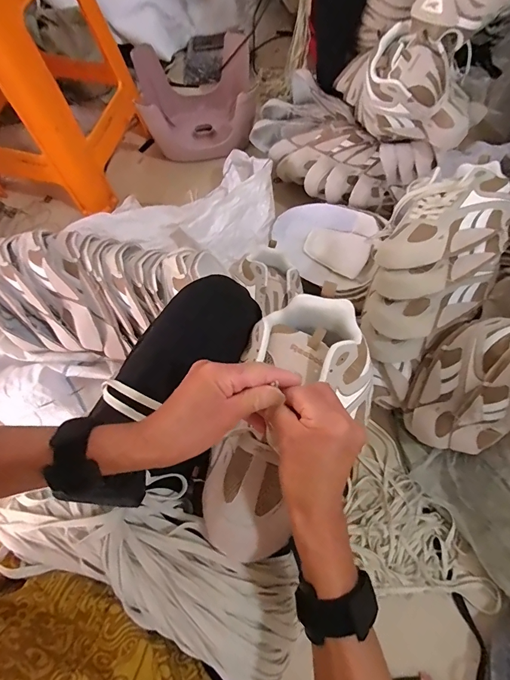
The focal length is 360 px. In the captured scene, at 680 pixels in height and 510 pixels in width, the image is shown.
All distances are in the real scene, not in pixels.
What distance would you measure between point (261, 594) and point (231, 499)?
0.282ft

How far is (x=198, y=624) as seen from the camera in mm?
294

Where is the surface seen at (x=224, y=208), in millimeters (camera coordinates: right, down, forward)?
(-65, -279, 756)

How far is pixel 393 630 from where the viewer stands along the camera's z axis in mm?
604

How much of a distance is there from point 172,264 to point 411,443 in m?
0.56

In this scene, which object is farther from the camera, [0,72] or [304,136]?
[304,136]

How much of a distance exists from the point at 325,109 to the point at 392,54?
0.24 m

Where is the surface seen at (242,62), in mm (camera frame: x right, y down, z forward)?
(-32, -733, 943)

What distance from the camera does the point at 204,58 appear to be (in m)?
1.07

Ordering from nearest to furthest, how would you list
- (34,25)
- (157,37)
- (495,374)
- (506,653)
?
(495,374)
(506,653)
(34,25)
(157,37)

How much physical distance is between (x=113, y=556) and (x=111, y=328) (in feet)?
1.31

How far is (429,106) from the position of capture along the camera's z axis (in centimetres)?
65.6

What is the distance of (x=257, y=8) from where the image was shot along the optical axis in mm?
1056

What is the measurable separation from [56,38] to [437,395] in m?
1.28

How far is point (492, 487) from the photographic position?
59.2cm

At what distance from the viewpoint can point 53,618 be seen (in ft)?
0.95

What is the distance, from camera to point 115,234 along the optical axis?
74.0 cm

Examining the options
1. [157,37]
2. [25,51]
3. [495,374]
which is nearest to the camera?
[495,374]

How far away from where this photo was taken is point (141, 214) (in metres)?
0.77

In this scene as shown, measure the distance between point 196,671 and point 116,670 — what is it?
0.07m

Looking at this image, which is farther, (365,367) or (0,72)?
(0,72)

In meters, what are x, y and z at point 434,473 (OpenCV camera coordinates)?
(0.335, 0.249, 0.667)

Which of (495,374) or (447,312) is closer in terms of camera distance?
(495,374)
